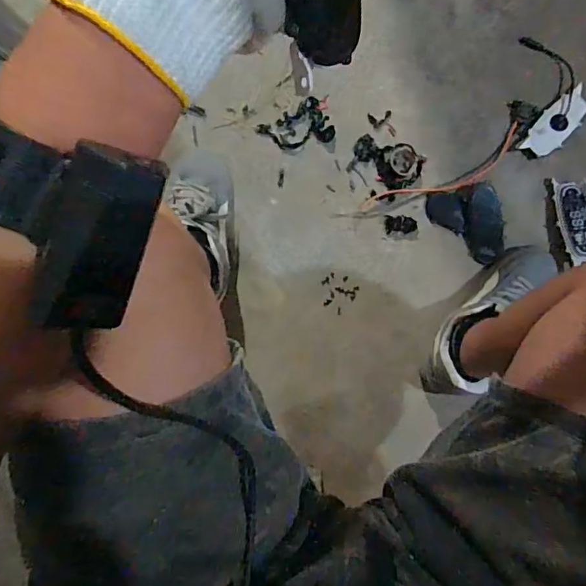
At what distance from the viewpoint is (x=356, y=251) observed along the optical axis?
2.586ft

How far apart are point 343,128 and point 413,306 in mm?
306

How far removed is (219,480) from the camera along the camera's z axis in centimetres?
34.9

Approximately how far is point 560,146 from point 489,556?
0.649 metres

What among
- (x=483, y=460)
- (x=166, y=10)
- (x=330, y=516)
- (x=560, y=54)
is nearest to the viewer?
(x=166, y=10)

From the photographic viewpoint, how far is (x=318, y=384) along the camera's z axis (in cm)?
79.0

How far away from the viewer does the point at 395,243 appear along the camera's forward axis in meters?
0.783

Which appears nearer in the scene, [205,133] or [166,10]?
[166,10]

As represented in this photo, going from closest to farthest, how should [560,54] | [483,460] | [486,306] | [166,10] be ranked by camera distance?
1. [166,10]
2. [483,460]
3. [486,306]
4. [560,54]

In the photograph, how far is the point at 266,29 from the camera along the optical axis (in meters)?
0.240

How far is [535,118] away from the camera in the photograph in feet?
2.502

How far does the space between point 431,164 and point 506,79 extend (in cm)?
19.7

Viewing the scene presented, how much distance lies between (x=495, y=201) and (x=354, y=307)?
28.3cm

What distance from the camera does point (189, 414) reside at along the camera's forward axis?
0.329 meters

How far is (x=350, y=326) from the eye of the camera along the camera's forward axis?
78.6cm

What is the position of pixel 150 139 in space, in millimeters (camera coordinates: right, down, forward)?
(-64, -72, 234)

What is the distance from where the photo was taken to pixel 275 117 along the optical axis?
787 mm

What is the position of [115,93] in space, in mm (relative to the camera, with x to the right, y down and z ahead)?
(-77, -89, 226)

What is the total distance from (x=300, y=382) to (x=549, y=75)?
0.641 m

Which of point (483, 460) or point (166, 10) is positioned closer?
point (166, 10)

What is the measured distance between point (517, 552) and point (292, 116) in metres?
0.660

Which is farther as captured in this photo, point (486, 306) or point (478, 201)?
point (478, 201)

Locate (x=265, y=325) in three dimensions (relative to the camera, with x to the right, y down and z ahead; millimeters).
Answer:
(-36, 45, 788)
